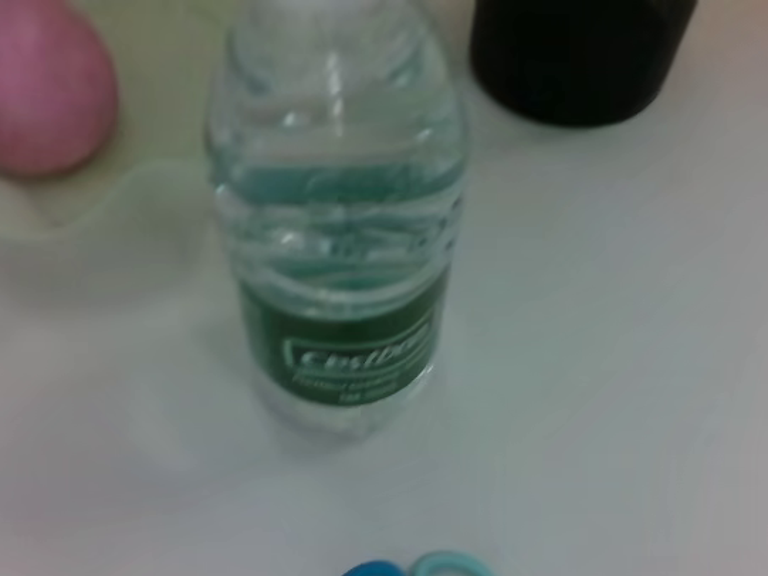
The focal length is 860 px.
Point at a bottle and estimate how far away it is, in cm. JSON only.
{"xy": [337, 131], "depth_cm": 17.4}
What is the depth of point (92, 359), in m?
0.292
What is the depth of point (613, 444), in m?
0.276
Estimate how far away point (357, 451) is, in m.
0.276
